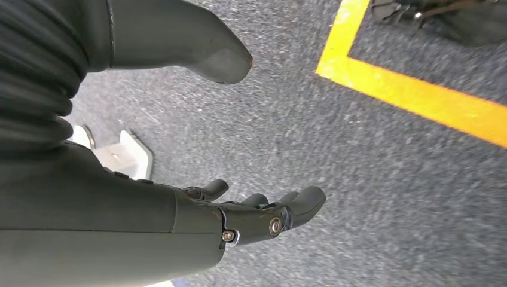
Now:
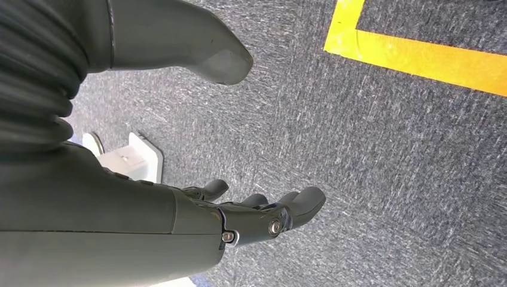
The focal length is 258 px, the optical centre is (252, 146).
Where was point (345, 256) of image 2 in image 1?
[322, 272]
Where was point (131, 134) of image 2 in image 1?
[123, 132]
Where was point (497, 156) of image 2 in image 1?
[467, 191]
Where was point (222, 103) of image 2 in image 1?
[215, 111]
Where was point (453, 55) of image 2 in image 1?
[434, 92]
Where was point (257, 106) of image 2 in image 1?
[249, 119]
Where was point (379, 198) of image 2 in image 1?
[357, 219]
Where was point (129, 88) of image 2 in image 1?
[125, 86]
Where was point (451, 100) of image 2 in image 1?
[428, 134]
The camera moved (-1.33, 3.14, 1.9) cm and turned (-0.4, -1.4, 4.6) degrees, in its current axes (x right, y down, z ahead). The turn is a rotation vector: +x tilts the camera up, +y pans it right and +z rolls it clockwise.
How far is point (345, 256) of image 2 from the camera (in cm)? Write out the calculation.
In image 1: (322, 272)
Lens distortion: small
Without the rotation = (322, 272) rotated by (0.4, 1.4, -4.6) degrees = (338, 264)
Disparity in y = 264 - 256 = 8 px, too small to triangulate
Depth ≈ 72.5 cm
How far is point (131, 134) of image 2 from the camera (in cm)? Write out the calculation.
In image 1: (123, 132)
Lens distortion: small
Without the rotation = (123, 132) rotated by (0.4, 1.4, -4.6) degrees = (130, 140)
Disparity in y = 140 - 134 = 6 px, too small to triangulate
Depth ≈ 128.5 cm
